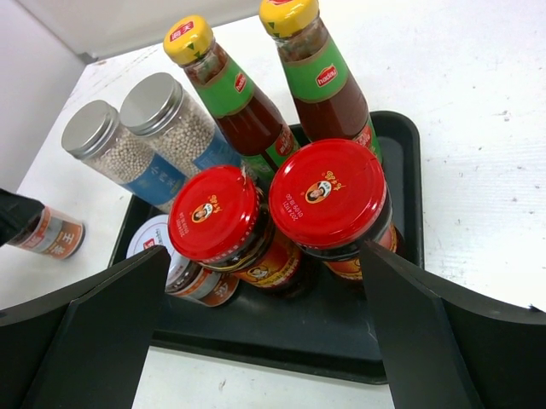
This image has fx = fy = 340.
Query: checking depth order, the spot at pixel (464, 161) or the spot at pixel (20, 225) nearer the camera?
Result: The spot at pixel (464, 161).
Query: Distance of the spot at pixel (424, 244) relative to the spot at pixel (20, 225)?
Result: 0.396m.
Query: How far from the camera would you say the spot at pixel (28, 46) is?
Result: 0.696m.
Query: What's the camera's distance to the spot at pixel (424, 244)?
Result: 0.259m.
